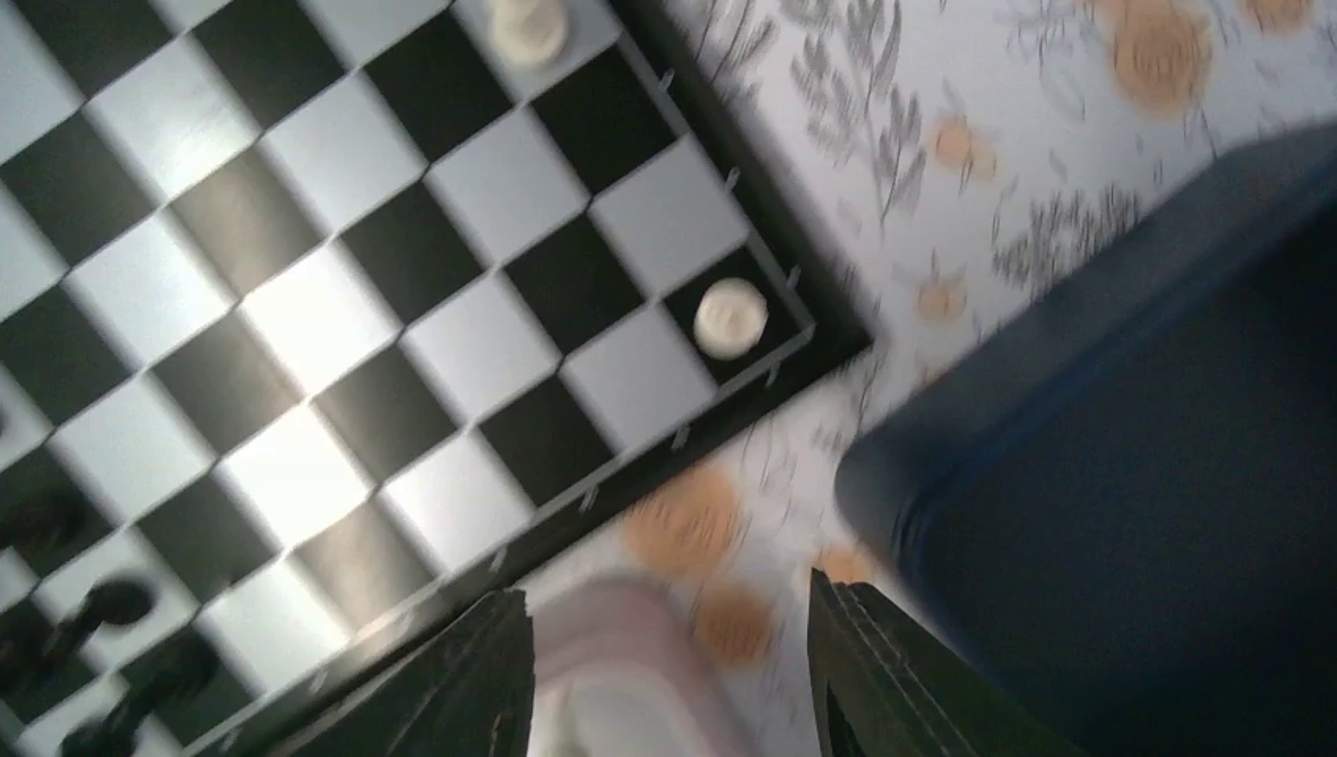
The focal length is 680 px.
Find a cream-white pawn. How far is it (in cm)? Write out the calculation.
Location: (730, 314)
Endpoints: (713, 355), (749, 283)
Span in the image = √((749 - 713)² + (355 - 283)²) = 80 px
Actual span ≈ 2.2 cm
Depth = focal length × actual span / span in the image = 680 × 2.2 / 80 = 18.7 cm
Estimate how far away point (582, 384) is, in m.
0.191
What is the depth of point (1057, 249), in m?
0.209
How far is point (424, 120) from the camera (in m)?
0.181
